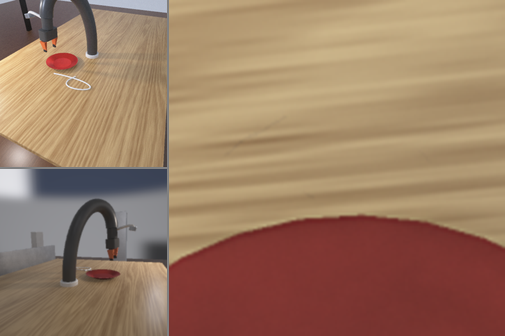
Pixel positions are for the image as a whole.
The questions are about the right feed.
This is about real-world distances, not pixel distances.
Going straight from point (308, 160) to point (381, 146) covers 2.2 cm.
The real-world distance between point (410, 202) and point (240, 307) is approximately 6.0 cm.
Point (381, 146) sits 26.9 cm from the camera.
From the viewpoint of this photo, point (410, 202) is 27.3 cm away.
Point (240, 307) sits 25.9 cm from the camera.
